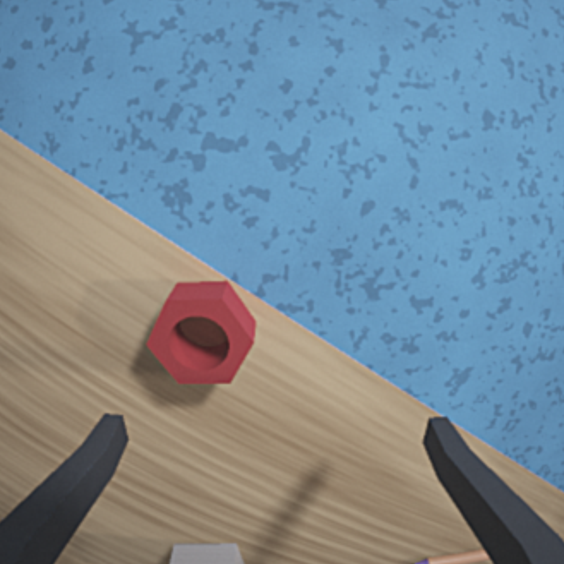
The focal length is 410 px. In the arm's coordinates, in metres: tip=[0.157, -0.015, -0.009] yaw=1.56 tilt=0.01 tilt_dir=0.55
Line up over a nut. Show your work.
Nut: pixel (191, 354)
Where the gripper would land: (275, 364)
Gap right in the image ≈ -0.031 m
Gap up in the image ≈ 0.009 m
Image right, in the arm's axes = (cos(yaw), sin(yaw)) = (cos(1.56), sin(1.56)) = (0.011, 1.000)
Image up, in the arm's axes = (-sin(yaw), cos(yaw)) = (-1.000, 0.011)
Move = gap right × image right + gap up × image up = -0.031 × (0.011, 1.000) + 0.009 × (-1.000, 0.011) = (-0.009, -0.031) m
Target = tip + move = (0.157, -0.015) + (-0.009, -0.031) = (0.148, -0.046) m
Distance to move = √((-0.009)² + (-0.031)²) = 0.032 m
Lined up before the move (within 0.02 m)? 0.032 ≥ 0.02, so no
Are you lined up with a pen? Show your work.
Pen: pixel (451, 559)
Where the gripper would land: (275, 364)
Gap right in the image ≈ 0.113 m
Gap up in the image ≈ -0.148 m
Image right, in the arm's axes = (cos(yaw), sin(yaw)) = (cos(1.56), sin(1.56)) = (0.011, 1.000)
Image up, in the arm's axes = (-sin(yaw), cos(yaw)) = (-1.000, 0.011)
Move = gap right × image right + gap up × image up = 0.113 × (0.011, 1.000) + (-0.148) × (-1.000, 0.011) = (0.149, 0.111) m
Target = tip + move = (0.157, -0.015) + (0.149, 0.111) = (0.306, 0.096) m
Distance to move = √(0.149² + 0.111²) = 0.186 m
Lined up (within 0.02 m)? 0.186 ≥ 0.02, so no
